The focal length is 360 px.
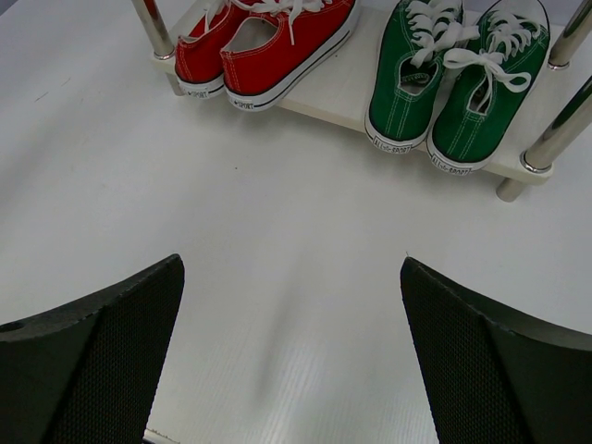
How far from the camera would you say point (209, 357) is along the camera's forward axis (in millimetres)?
356

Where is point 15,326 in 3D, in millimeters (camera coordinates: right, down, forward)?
(-61, 23, 77)

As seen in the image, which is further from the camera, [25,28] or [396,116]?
[25,28]

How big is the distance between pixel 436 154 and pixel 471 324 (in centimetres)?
29.7

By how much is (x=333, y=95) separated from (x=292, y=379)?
30.7 centimetres

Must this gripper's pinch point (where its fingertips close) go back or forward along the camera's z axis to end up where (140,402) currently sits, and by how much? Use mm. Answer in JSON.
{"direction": "back", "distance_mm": 40}

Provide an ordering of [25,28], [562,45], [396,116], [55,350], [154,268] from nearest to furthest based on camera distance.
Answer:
[55,350], [154,268], [396,116], [562,45], [25,28]

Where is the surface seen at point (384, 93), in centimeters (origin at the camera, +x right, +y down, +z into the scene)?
(8.3, -12.3, 34.6)

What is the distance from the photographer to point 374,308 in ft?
1.218

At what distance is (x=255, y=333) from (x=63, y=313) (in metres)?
0.293

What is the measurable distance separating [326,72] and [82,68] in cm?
38.1

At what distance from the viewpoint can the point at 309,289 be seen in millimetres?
383

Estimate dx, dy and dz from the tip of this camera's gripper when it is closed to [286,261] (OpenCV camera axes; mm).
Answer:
(-9, 25, 248)

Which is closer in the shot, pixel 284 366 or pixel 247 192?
pixel 284 366

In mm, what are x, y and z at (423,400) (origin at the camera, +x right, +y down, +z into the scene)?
(117, 165, 333)

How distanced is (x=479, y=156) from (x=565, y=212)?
159 millimetres

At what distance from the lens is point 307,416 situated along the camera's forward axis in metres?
0.330

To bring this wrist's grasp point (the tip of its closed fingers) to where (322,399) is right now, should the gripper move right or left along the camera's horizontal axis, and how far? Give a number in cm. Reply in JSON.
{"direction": "right", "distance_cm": 2.6}

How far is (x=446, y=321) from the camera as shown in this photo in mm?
104

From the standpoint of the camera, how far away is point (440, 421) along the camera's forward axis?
10.8 cm

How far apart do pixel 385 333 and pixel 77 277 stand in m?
0.337

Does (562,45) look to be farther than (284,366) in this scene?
Yes

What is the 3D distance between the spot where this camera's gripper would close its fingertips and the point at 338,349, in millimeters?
236

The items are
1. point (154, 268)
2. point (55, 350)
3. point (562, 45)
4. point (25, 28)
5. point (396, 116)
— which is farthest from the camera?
point (25, 28)

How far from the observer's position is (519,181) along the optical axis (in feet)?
1.286

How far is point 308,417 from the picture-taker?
1.083ft

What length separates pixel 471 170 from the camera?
35.5 cm
